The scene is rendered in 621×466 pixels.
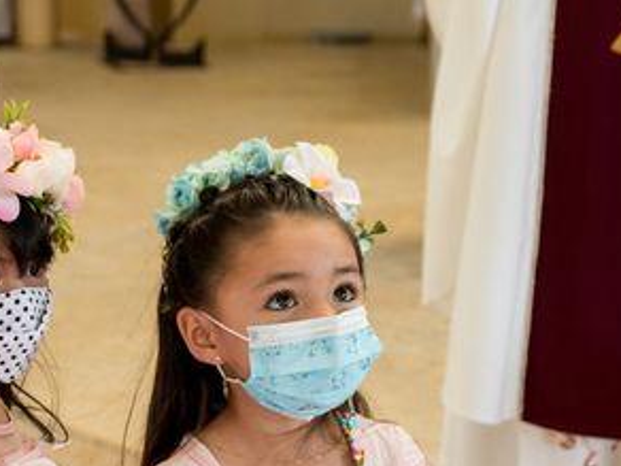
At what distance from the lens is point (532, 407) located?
336cm

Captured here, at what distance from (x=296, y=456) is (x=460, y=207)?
1.13 m

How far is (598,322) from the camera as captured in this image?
3318 millimetres

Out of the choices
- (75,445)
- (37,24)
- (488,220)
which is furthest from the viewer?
(37,24)

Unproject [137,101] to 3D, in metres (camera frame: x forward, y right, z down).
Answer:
(8.69, -0.79, -0.60)

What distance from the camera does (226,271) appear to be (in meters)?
2.34

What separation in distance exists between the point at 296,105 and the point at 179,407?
245 inches

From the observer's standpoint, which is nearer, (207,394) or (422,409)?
(207,394)

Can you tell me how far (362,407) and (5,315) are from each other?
0.52m

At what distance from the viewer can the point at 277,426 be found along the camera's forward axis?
2.39m

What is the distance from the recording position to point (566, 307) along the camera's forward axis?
3329mm

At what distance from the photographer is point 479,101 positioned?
3.35m

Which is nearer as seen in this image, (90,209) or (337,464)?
(337,464)

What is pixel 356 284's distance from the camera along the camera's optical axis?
2.35 m

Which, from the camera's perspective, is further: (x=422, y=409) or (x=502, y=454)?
(x=422, y=409)

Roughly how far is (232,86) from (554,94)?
5979 mm

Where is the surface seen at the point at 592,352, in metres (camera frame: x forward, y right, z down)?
(3.31, 0.49, 0.21)

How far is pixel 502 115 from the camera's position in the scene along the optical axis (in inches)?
129

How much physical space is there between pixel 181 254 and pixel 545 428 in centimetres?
116

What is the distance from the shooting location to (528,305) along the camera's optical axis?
132 inches

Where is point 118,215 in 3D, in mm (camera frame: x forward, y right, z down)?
(6330, -638, -56)

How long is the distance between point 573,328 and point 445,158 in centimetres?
38

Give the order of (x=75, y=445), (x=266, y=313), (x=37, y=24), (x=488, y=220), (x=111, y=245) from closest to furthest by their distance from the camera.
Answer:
(x=266, y=313) < (x=488, y=220) < (x=75, y=445) < (x=111, y=245) < (x=37, y=24)
